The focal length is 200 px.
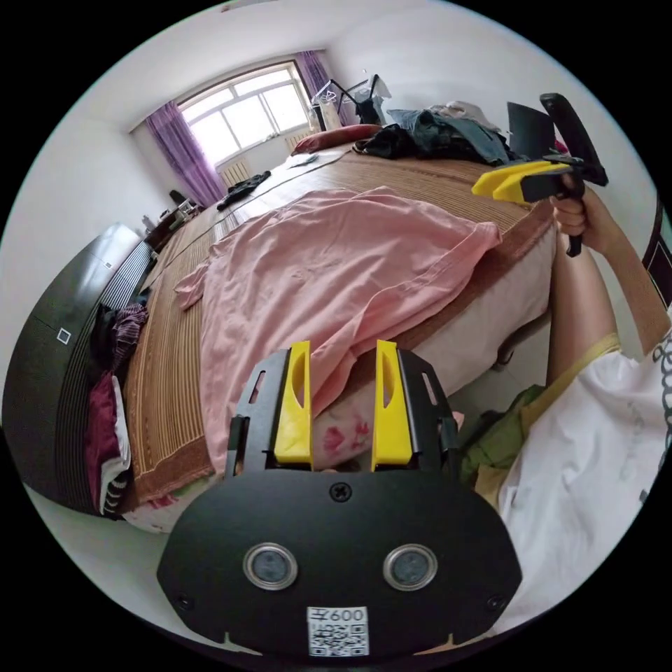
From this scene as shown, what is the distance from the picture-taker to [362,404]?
0.300 m

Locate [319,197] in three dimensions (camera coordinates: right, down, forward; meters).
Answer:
(-0.089, -0.636, 0.721)

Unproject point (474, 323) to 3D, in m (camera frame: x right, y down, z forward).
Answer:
(0.256, -0.039, 0.325)

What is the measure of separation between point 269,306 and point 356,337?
0.248 meters

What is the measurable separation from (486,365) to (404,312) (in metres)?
0.257

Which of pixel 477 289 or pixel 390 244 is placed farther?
pixel 390 244

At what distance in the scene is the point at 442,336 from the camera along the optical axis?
312mm

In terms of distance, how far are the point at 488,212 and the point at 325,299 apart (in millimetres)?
578

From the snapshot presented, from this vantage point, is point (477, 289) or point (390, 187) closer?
point (477, 289)

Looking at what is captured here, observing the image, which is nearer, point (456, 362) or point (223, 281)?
point (456, 362)

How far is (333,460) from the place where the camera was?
333mm

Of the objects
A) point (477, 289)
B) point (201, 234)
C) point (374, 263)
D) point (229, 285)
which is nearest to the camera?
point (477, 289)

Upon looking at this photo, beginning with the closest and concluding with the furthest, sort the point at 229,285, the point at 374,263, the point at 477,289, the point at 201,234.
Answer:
1. the point at 477,289
2. the point at 374,263
3. the point at 229,285
4. the point at 201,234

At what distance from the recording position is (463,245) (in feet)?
1.053

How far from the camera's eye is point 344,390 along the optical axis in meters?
0.305

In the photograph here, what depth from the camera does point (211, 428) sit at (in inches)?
11.76

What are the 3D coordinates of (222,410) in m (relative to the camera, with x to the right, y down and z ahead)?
(-0.221, 0.125, 0.320)

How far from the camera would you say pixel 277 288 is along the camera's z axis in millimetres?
458

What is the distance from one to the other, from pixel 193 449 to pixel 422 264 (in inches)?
24.63

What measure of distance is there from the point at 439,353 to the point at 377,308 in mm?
131

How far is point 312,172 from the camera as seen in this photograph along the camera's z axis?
1.006 meters

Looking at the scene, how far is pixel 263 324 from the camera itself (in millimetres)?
419

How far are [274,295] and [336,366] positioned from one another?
266mm
